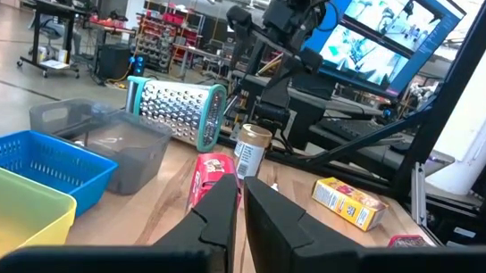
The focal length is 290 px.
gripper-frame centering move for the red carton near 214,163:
1 cm to the left; 8 cm down.
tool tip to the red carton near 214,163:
21 cm.
